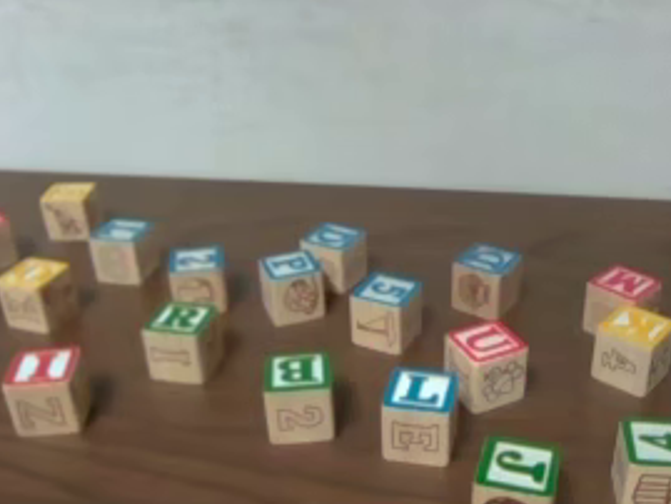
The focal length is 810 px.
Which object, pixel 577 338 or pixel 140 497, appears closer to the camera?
pixel 140 497

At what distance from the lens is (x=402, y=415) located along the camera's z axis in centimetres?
34.3

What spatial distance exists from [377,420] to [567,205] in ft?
0.92

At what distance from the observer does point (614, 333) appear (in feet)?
1.27

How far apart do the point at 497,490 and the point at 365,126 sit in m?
0.37

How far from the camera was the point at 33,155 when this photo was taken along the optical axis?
0.69 metres

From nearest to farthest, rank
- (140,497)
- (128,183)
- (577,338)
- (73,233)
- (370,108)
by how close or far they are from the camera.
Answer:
1. (140,497)
2. (577,338)
3. (73,233)
4. (370,108)
5. (128,183)

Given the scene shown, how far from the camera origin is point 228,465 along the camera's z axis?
361 mm

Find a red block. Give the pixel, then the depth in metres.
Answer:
[487,363], 0.372 metres

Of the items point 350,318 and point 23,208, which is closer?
point 350,318

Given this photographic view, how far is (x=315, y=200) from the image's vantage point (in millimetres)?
614

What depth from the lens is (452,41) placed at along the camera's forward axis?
577mm

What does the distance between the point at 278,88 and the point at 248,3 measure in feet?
0.21

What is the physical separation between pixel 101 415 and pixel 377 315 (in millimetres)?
146

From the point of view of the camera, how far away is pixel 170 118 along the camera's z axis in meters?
0.65

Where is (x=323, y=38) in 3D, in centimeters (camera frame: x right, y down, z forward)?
(-0.7, -15.3, 59.7)

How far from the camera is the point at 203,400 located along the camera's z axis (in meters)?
0.41

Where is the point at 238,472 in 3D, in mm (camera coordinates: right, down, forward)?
(-42, 98, 357)
